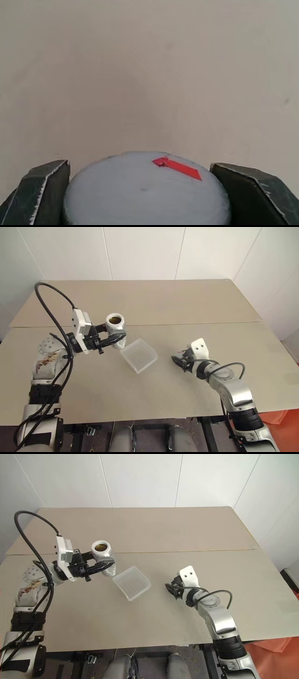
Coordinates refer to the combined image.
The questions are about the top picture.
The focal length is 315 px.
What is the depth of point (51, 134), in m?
0.138
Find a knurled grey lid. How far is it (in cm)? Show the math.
Pixel: (146, 214)
Edges: (64, 216), (230, 216)
Size in the image = 230 − 64 = 166 px
True size ≈ 4.2 cm
Distance from the camera = focal length × true size / size in the image = 315 × 4.2 / 166 = 8.0 cm
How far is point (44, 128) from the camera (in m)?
0.140
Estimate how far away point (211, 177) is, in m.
0.090
